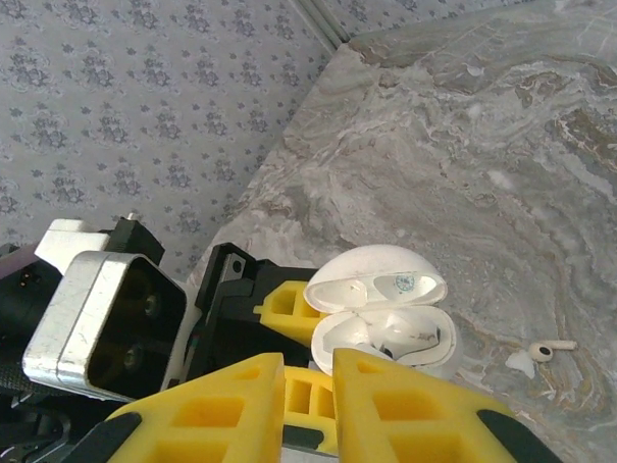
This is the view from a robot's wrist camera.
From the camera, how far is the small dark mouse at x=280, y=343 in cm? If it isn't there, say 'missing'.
missing
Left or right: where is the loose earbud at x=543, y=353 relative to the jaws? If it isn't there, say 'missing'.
Right
